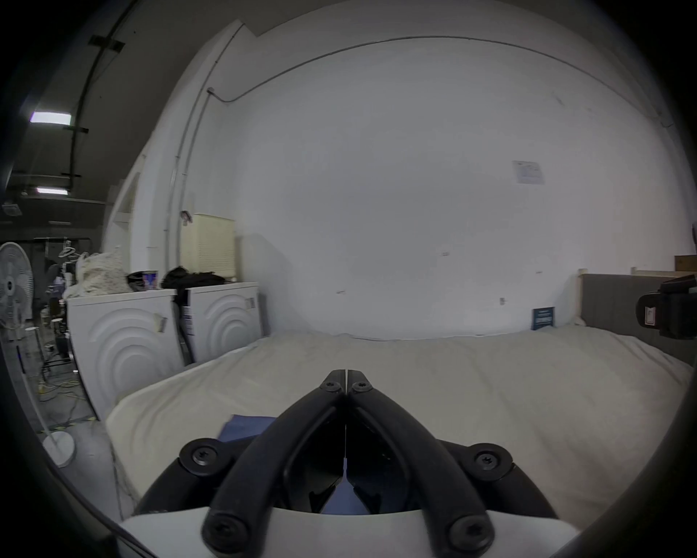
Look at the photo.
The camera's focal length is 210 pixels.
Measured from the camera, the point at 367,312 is 48.7 inches away.
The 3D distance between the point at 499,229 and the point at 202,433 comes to 60.2 inches.
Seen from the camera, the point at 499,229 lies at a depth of 37.9 inches.
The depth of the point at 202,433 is 12.6 inches.
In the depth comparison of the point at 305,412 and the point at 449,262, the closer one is the point at 305,412.
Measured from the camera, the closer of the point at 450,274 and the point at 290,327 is the point at 450,274.
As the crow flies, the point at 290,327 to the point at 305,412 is 57.2 inches.
